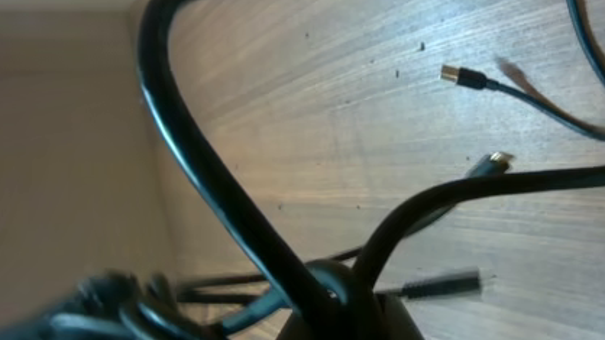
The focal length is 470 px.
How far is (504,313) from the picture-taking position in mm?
361

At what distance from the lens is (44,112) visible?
3.006ft

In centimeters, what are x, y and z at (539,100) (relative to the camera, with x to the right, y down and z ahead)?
(16.0, -4.7, 29.8)

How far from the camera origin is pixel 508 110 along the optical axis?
1.046 feet

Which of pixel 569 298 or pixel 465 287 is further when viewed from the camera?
pixel 465 287

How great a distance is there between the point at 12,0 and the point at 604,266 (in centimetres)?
94.9

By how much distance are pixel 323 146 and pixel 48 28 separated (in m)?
0.679

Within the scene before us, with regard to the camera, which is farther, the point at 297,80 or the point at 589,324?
the point at 297,80

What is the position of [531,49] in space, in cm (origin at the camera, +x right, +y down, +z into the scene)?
(15.4, -8.0, 29.5)

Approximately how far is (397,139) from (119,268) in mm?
752

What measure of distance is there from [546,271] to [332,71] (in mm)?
272

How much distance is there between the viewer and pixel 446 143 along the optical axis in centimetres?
37.2

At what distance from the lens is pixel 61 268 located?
36.79 inches

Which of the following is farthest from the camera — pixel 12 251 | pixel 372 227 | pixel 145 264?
pixel 145 264

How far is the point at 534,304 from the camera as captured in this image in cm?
33.6

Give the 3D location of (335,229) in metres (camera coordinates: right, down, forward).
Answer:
(0.038, 0.066, 0.531)

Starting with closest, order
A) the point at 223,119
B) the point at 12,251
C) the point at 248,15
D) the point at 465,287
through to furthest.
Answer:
1. the point at 465,287
2. the point at 248,15
3. the point at 223,119
4. the point at 12,251

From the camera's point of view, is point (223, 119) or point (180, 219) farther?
point (180, 219)

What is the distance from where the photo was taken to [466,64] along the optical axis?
339mm

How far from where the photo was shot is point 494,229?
0.352 metres

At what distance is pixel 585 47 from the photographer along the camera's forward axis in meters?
0.265

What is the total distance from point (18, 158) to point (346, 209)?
2.236 ft
